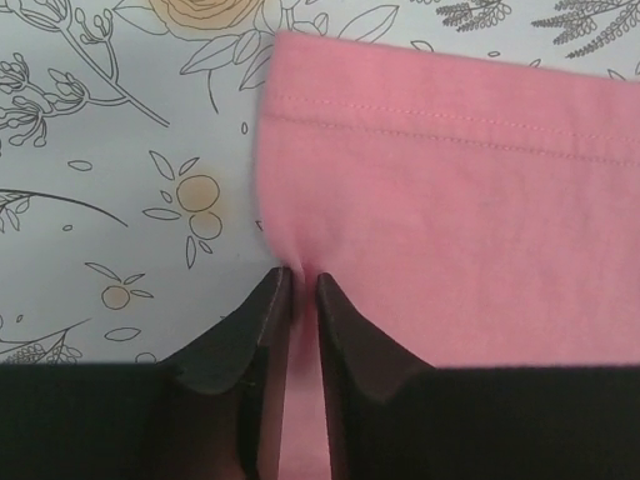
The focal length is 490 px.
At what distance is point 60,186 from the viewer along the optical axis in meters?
0.143

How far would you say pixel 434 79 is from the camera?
0.459 ft

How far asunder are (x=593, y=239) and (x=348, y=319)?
0.314ft

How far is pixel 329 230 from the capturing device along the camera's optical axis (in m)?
0.148

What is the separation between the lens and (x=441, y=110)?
14.2 cm

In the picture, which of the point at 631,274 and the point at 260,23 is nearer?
the point at 260,23

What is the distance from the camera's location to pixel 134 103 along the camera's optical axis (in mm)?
138

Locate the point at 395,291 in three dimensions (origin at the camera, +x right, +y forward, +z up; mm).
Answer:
(23, 154, -16)

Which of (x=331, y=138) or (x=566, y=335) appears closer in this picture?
(x=331, y=138)

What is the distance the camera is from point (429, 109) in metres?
0.141

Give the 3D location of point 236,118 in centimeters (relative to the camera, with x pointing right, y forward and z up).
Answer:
(-2.4, 14.1, 3.5)

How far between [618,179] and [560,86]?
3.4cm

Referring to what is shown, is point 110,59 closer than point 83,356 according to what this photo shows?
Yes

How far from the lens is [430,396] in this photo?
32mm

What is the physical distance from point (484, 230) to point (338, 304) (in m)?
0.062

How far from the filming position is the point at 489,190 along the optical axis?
14.8cm

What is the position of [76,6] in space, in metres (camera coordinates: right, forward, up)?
(-0.068, 0.132, 0.065)

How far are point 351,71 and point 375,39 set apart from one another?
12mm

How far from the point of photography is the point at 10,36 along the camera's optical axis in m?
0.132

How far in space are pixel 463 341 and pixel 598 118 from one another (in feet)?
0.260

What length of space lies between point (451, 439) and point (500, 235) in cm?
13.1
